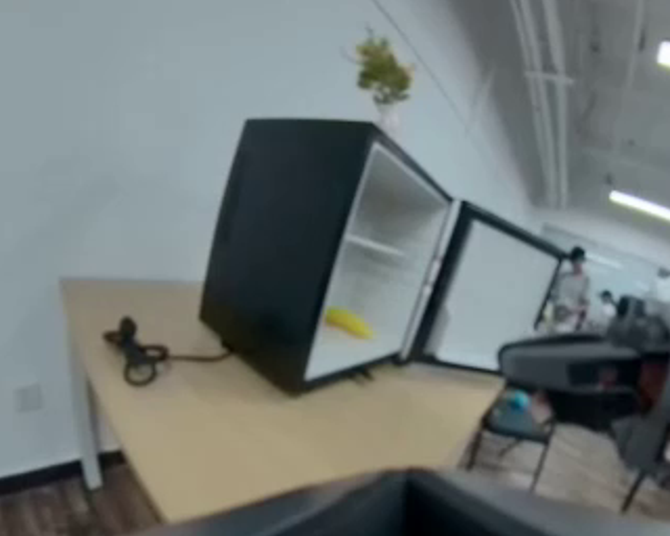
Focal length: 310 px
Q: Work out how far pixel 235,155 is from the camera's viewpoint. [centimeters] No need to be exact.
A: 69 centimeters from the camera.
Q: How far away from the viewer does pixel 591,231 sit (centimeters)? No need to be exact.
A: Roughly 444 centimeters from the viewpoint.
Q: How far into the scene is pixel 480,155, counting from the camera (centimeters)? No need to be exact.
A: It's 288 centimeters away.
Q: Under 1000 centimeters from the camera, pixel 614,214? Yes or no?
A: yes
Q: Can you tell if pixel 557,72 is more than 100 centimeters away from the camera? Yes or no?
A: yes
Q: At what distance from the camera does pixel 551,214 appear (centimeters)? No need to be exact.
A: Estimated at 494 centimeters.
